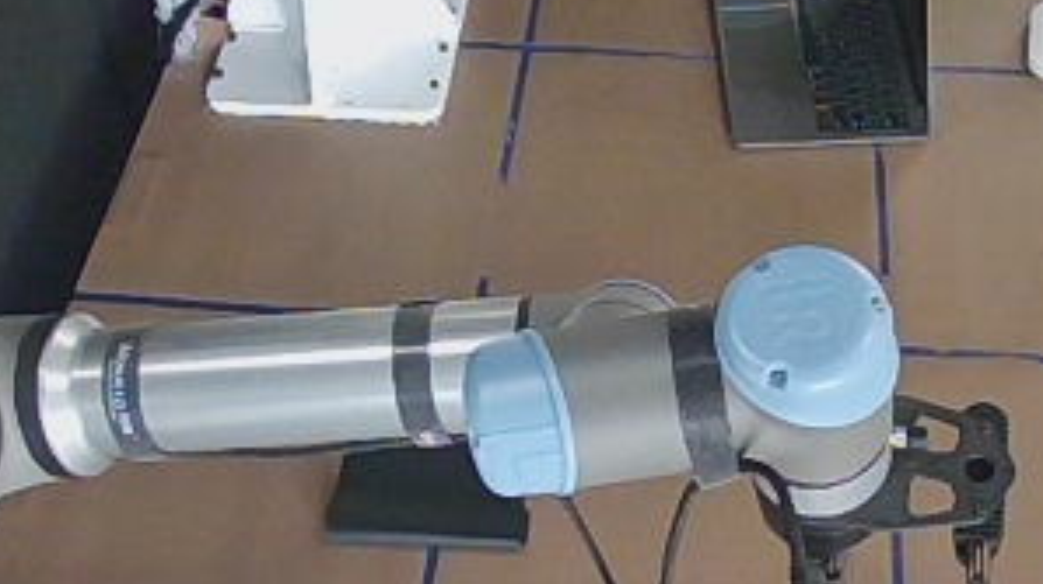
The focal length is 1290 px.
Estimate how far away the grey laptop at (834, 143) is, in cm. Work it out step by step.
Endpoints: (740, 148), (929, 138)
Physical span ≈ 20.5 cm
Apparent span = √((929 - 740)² + (148 - 138)²) = 189 px
Depth = focal length × physical span / apparent span = 1290 × 20.5 / 189 = 139.9 cm
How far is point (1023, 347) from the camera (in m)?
1.240
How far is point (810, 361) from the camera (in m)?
0.532
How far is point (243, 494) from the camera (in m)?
1.150
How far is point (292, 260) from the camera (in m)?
1.300
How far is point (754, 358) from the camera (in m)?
0.537
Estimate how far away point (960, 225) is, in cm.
133.1
